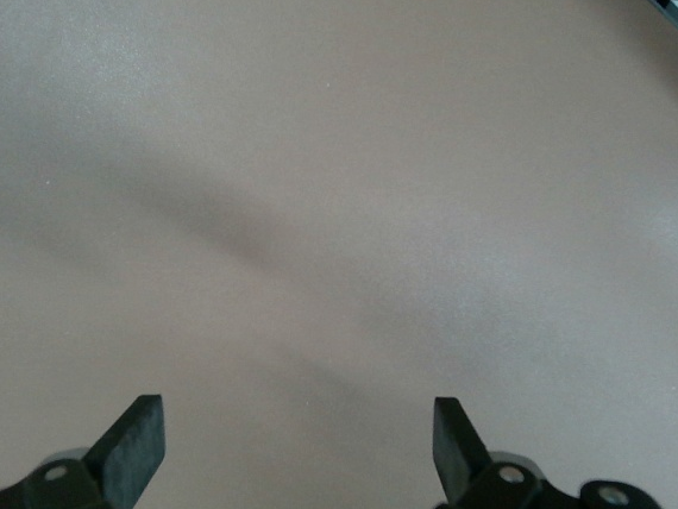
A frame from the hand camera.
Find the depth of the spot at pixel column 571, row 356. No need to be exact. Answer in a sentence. It's about 313 mm away.
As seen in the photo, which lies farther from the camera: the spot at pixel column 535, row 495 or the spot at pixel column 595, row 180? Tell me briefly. Probably the spot at pixel column 595, row 180.
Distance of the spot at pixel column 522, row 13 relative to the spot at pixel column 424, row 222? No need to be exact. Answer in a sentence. I'd say 133 mm.
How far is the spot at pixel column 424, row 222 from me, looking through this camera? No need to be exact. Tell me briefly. About 280 mm from the camera.
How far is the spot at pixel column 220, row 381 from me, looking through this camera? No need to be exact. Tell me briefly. About 281 mm.
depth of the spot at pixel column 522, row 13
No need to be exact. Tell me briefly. Depth: 265 mm.
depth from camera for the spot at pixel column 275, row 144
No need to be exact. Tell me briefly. Depth: 259 mm.
